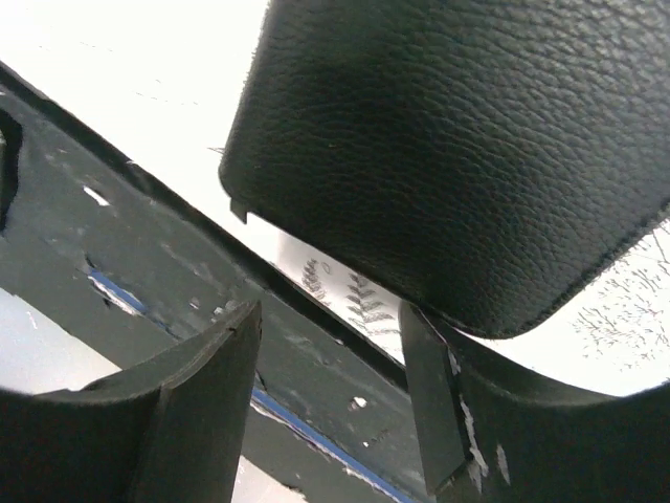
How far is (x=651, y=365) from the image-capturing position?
0.435 ft

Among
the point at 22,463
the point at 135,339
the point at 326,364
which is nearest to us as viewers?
the point at 22,463

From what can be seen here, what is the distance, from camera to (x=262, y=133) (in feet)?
0.366

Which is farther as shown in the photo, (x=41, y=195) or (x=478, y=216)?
(x=41, y=195)

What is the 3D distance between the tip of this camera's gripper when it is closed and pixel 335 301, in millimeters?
11

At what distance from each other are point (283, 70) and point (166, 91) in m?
0.057

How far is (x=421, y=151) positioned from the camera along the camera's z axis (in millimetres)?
101

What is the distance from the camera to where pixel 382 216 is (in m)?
0.112

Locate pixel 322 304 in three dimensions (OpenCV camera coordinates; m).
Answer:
(-0.005, 0.020, 0.168)

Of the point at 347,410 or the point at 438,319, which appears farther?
the point at 347,410

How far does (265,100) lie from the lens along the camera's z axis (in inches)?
4.23

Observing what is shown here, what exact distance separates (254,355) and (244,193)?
0.055 metres

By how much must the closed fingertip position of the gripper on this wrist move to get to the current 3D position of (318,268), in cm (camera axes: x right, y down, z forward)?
(-0.5, -1.4, 0.6)

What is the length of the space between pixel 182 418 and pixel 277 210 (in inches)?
2.57

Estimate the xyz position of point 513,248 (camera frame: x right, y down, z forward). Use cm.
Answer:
(4.6, -0.2, 10.7)

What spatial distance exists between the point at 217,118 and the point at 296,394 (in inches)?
5.20

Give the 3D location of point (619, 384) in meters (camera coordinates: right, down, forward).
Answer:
(0.097, 0.044, 0.140)

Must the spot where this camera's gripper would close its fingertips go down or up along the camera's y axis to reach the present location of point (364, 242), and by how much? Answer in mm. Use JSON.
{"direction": "up", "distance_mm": 23}

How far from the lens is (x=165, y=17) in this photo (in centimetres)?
12.5

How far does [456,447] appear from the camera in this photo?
0.275 ft

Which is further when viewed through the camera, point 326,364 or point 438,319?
point 326,364

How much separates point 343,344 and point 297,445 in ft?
0.261

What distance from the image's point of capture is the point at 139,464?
60 mm

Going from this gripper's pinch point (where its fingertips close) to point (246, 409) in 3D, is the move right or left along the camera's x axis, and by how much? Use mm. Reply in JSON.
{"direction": "left", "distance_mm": 26}

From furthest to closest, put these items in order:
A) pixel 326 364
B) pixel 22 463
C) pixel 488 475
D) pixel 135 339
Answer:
1. pixel 135 339
2. pixel 326 364
3. pixel 488 475
4. pixel 22 463

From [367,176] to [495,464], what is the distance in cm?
7.1

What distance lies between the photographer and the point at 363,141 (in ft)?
0.340
